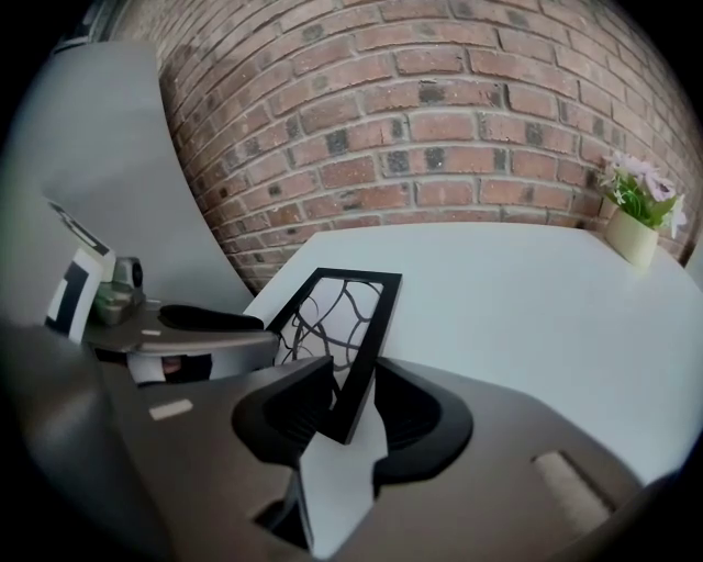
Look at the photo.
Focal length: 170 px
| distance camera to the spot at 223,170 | 31.8 centimetres |
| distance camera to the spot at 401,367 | 9.0 centimetres |
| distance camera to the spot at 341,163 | 27.2 centimetres |
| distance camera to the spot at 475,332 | 11.7 centimetres |
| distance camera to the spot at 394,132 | 21.8 centimetres |
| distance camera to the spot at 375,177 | 27.6 centimetres |
